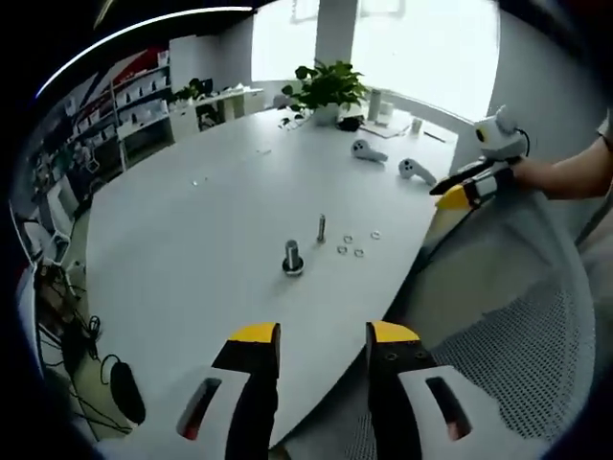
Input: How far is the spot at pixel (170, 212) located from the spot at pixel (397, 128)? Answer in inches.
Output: 46.8
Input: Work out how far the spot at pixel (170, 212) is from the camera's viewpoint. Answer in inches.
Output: 16.9
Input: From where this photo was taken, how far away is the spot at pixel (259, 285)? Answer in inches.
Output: 12.4
